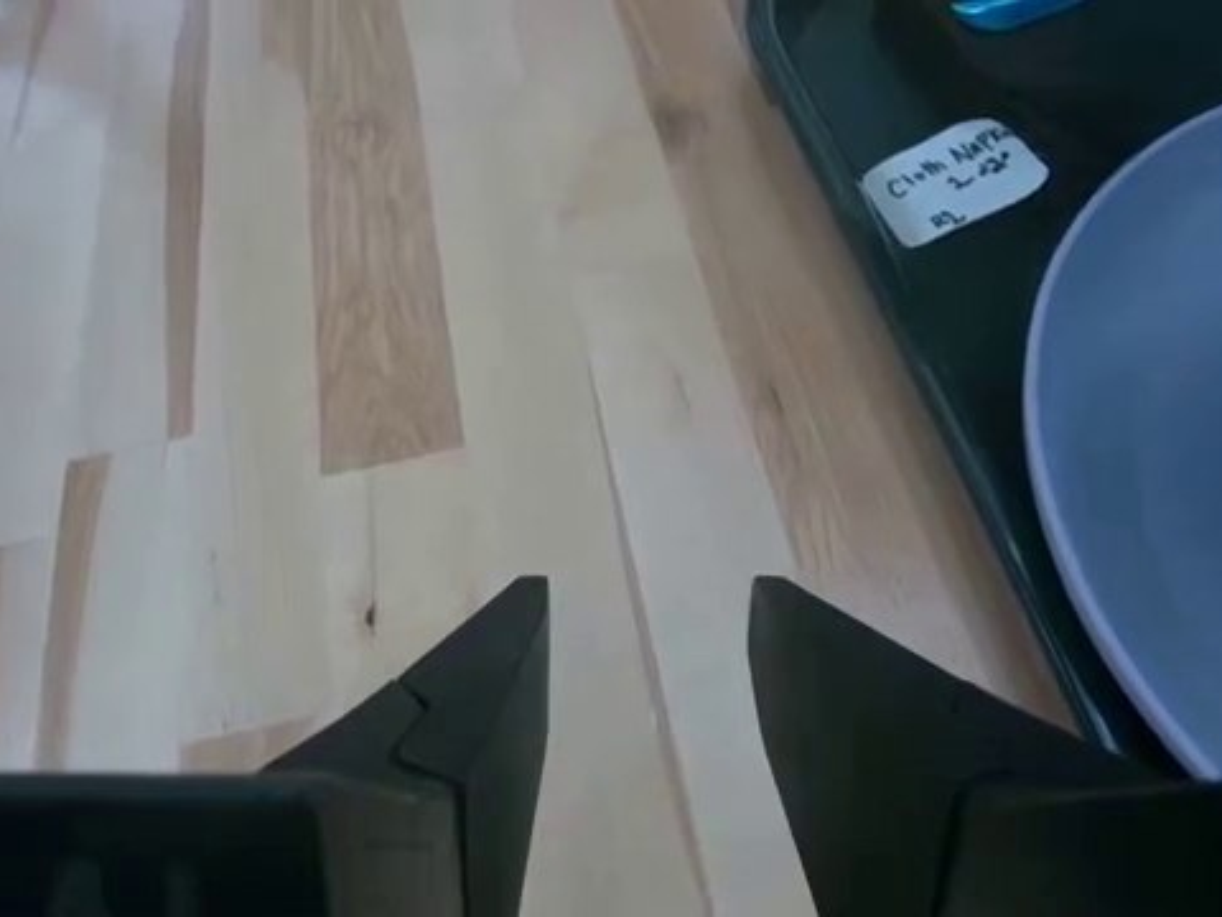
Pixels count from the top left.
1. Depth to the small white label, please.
~26.8 centimeters
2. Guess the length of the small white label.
~5.4 centimeters
